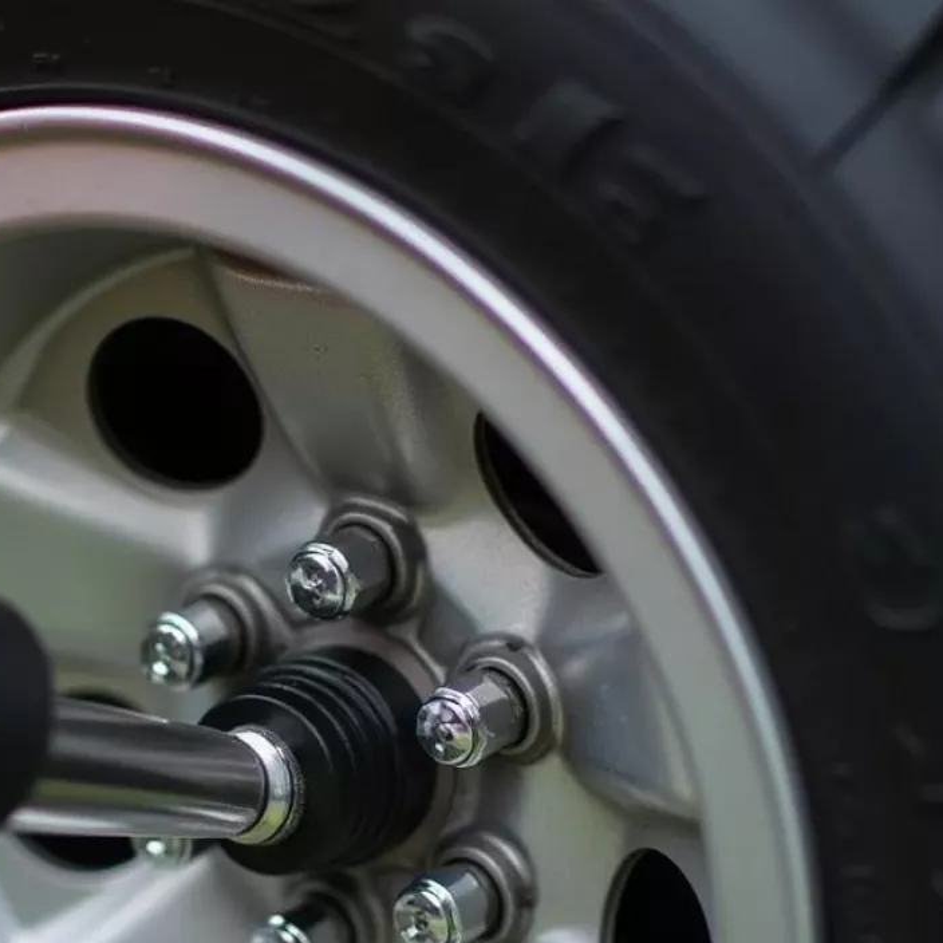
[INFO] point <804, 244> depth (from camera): 61 cm
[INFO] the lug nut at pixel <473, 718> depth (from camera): 70 cm
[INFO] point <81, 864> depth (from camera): 84 cm
